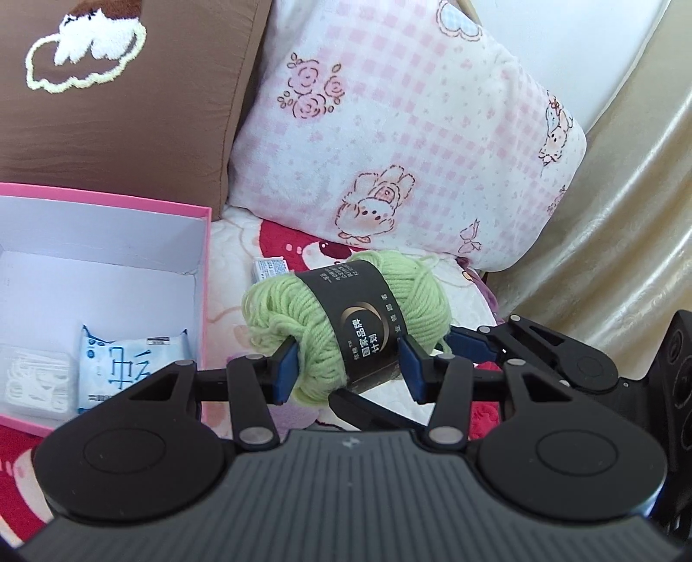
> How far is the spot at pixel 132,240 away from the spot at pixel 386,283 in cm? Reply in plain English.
Around 26.5 cm.
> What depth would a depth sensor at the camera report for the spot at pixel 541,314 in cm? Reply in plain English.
That's 76.6 cm.
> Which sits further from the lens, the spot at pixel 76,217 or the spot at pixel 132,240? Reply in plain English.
I'd go with the spot at pixel 132,240.
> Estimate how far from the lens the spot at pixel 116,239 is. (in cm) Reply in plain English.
That's 26.6 cm.
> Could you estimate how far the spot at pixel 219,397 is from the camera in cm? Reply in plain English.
About 9.1 cm.
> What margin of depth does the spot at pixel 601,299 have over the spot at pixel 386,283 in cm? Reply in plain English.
Approximately 43.1 cm.
